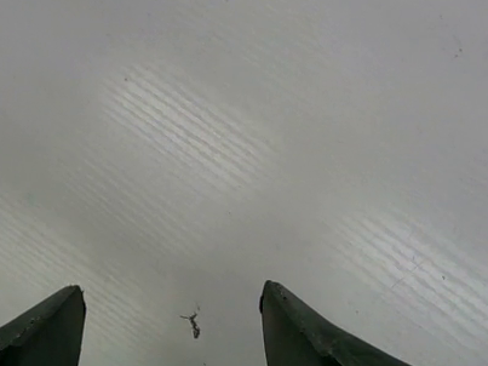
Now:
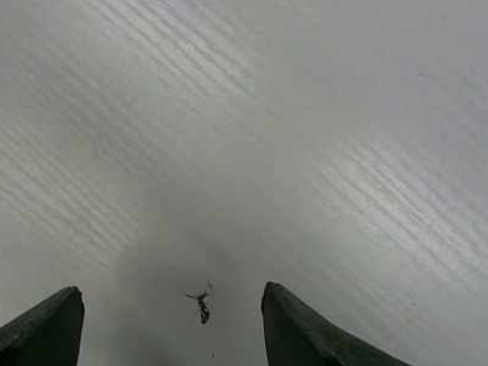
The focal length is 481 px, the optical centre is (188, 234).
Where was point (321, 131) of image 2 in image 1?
[271, 187]
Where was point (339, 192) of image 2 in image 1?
[289, 229]
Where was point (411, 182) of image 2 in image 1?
[341, 218]
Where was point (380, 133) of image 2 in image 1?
[314, 185]
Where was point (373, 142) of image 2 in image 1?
[310, 191]
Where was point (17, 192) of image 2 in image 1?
[52, 246]
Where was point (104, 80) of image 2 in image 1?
[113, 162]
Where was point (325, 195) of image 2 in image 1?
[278, 233]
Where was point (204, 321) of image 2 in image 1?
[196, 336]
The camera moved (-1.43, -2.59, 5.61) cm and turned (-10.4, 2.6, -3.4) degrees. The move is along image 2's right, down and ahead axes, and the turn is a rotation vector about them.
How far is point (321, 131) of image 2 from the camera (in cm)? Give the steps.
Same point in image 1: (271, 187)
Lens distortion: small
Without the rotation = (271, 187) rotated by (10.4, -2.6, 3.4) degrees = (256, 102)
Disparity in x = 256 - 321 = -65 px
Pixels from centre = 256 - 188 = 68 px
Depth = (focal length * move right - pixels from centre * move ahead) / disparity = (481 * (-1.43) - 68 * 5.61) / (-65) = (-687.83 - 381.48) / (-65) = -1069.31 / (-65) = 16.5 cm
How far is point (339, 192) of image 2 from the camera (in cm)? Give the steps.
Same point in image 1: (289, 229)
Lens distortion: small
Without the rotation = (289, 229) rotated by (10.4, -2.6, 3.4) degrees = (271, 146)
Disparity in x = 271 - 339 = -68 px
Pixels from centre = 271 - 188 = 83 px
Depth = (focal length * move right - pixels from centre * move ahead) / disparity = (481 * (-1.43) - 83 * 5.61) / (-68) = (-687.83 - 465.63) / (-68) = -1153.46 / (-68) = 17.0 cm
